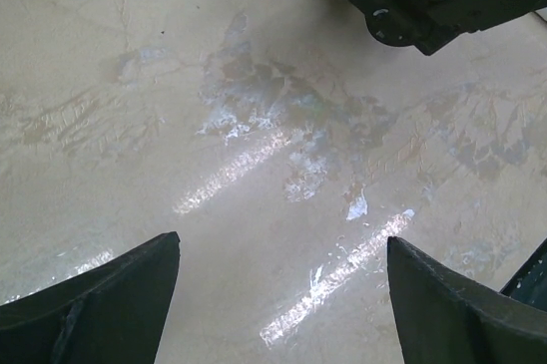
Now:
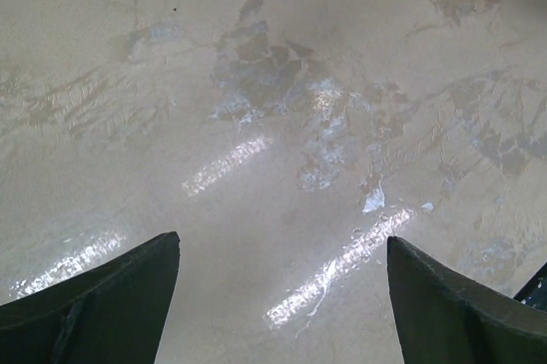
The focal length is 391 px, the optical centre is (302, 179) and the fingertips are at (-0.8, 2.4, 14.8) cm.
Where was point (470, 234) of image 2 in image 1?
[450, 238]
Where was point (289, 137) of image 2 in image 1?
[274, 150]
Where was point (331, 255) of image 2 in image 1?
[317, 262]
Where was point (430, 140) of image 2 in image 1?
[409, 149]
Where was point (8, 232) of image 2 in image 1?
[3, 248]
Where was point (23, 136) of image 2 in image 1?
[18, 155]
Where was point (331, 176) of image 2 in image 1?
[315, 186]
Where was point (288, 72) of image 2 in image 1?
[272, 88]
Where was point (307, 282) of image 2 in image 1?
[295, 289]
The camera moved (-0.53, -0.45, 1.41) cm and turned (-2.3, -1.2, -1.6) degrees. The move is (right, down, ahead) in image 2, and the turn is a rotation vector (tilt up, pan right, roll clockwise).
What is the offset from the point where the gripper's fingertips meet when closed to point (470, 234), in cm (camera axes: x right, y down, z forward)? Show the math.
Match in image 1: (450, 238)
Lens distortion: small
Without the rotation = (450, 238) rotated by (2.3, 1.2, 1.6) degrees = (457, 227)
Disparity in x = 457 − 470 = -13 px
Pixels from centre = 457 − 302 = 155 px
Depth = (focal length × move right − pixels from centre × move ahead) / disparity = (391 × (-0.53) − 155 × 1.41) / (-13) = (-207.23 − 218.55) / (-13) = -425.78 / (-13) = 32.8 cm
Right of the camera = (x − centre x) × depth / focal length = (470 − 302) × 32.8 / 391 = 14.1 cm
Down from the camera = (y − centre y) × depth / focal length = (234 − 179) × 32.8 / 391 = 4.6 cm
Offset = (right, down, depth) − fingertips = (14.1, 4.6, 32.8) − (-0.8, 2.4, 14.8) = (14.9, 2.2, 18.0) cm
If I closed now, would that point be between the fingertips? no
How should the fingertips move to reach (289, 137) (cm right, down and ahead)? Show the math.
Match in image 1: (274, 150)
Lens distortion: small
Without the rotation = (274, 150) rotated by (2.3, 1.2, 1.6) degrees = (283, 134)
Disparity in x = 283 − 289 = -6 px, too small to triangulate
Depth by eye ≈ 30.7 cm
Right of the camera = (x − centre x) × depth / focal length = (289 − 302) × 30.7 / 391 = -1.0 cm
Down from the camera = (y − centre y) × depth / focal length = (137 − 179) × 30.7 / 391 = -3.3 cm
Offset = (right, down, depth) − fingertips = (-1.0, -3.3, 30.7) − (-0.8, 2.4, 14.8) = (-0.2, -5.7, 15.9) cm
If I closed now, would that point be between the fingertips? no
